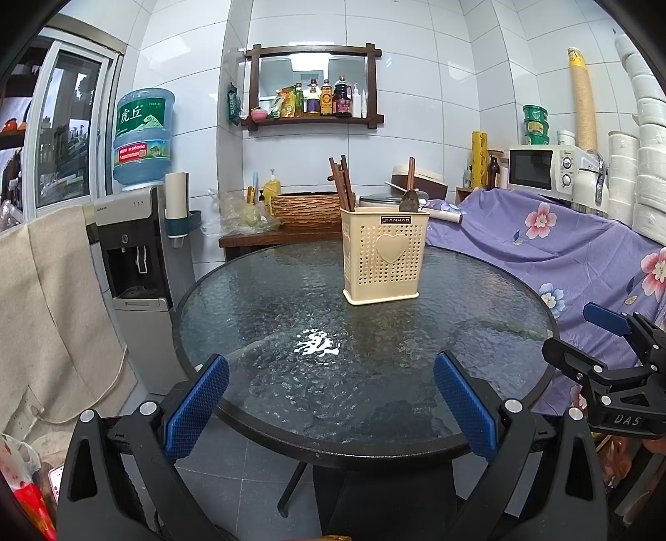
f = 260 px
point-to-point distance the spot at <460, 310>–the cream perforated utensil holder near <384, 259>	16.5 cm
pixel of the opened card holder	opened card holder not found
